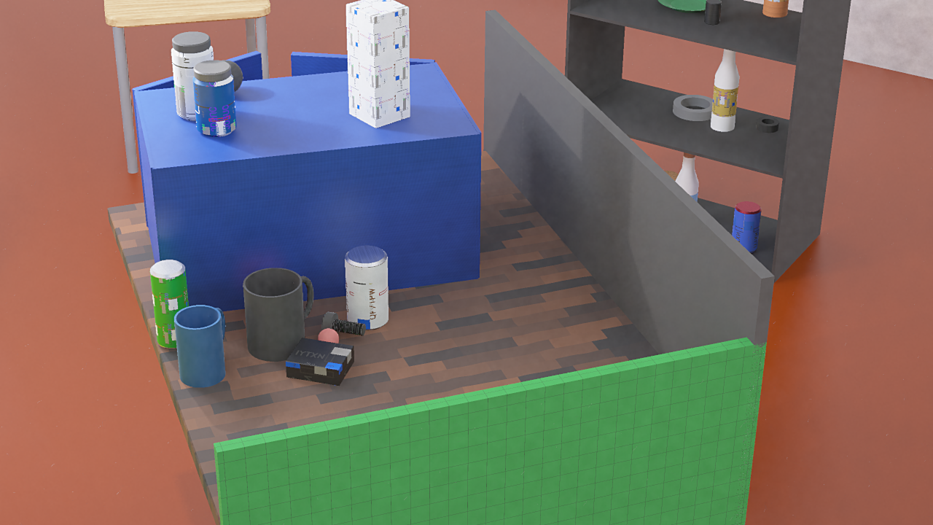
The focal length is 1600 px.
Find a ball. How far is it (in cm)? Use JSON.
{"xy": [329, 335], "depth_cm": 246.0}
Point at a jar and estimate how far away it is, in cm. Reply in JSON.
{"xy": [214, 98], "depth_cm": 248.5}
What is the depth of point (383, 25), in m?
2.483
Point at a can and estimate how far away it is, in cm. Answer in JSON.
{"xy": [367, 286], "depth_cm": 248.5}
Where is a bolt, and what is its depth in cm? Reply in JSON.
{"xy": [342, 325], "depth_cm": 249.7}
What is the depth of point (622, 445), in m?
2.175
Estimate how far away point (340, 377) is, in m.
2.392
